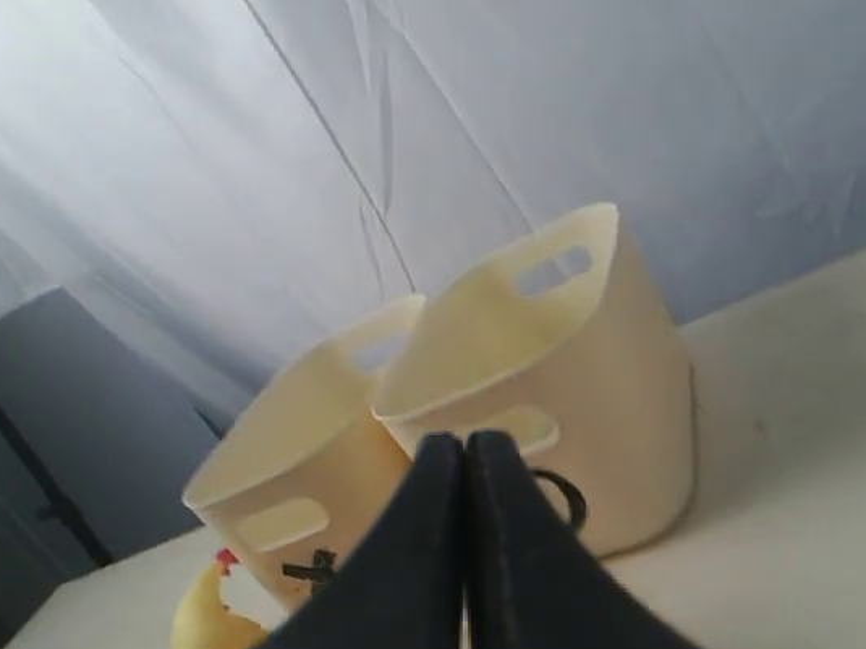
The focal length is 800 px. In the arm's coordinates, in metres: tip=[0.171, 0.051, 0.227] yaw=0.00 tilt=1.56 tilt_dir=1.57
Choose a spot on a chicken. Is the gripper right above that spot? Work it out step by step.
Chicken: at (211, 641)
Where the gripper would land: below the image
Gap right in the image ~ -0.290 m
Gap up in the image ~ 0.282 m
Image right, in the arm's axes = (cos(yaw), sin(yaw)) = (cos(0.00), sin(0.00)) = (1.000, 0.000)
Image up, in the arm's axes = (-sin(yaw), cos(yaw)) = (0.000, 1.000)
Move = gap right * image right + gap up * image up = -0.290 * (1.000, 0.000) + 0.282 * (0.000, 1.000) = (-0.290, 0.282) m
Target = tip + move = (0.171, 0.051) + (-0.290, 0.282) = (-0.119, 0.333) m
Distance to move = sqrt((-0.290)**2 + 0.282**2) = 0.405 m
Lined up (within 0.02 m)? 0.405 >= 0.02, so no
